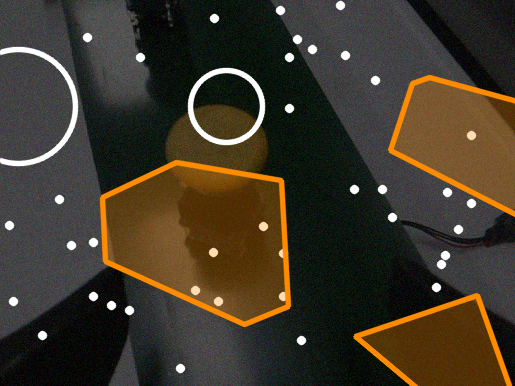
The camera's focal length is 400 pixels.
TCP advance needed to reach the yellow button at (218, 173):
3.0 cm.
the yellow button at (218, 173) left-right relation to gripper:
Left.
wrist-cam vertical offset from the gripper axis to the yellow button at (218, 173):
Up 2.7 cm.
